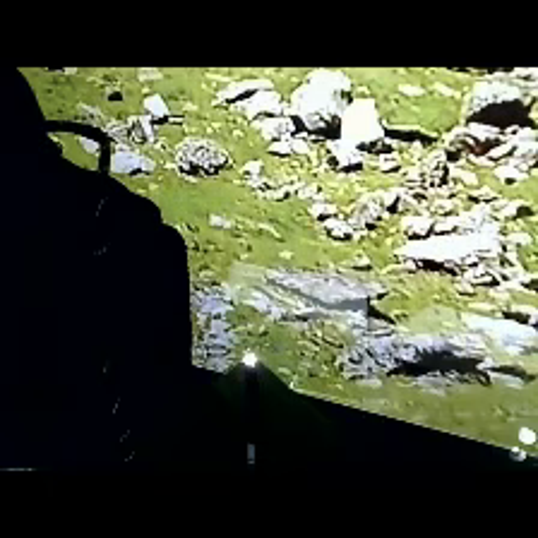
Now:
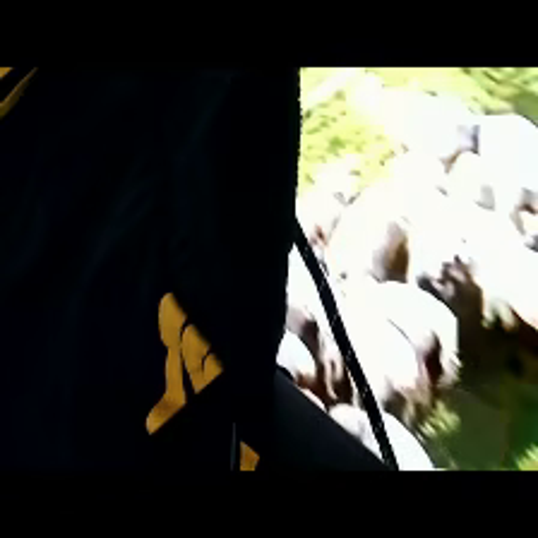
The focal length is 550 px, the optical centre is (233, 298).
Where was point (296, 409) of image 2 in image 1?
on the gripper
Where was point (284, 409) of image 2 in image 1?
on the gripper
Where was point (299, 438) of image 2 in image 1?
on the gripper
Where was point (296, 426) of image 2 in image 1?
on the gripper
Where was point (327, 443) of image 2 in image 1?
on the gripper
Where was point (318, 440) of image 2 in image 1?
on the gripper
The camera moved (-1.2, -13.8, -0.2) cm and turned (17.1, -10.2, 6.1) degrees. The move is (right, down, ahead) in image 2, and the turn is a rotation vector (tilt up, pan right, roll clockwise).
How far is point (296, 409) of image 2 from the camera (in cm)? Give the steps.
In image 1: it moves with the camera, so can't triangulate
Depth by eye ≈ 13.0 cm
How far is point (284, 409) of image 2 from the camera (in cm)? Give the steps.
In image 1: it moves with the camera, so can't triangulate
Depth by eye ≈ 13.1 cm
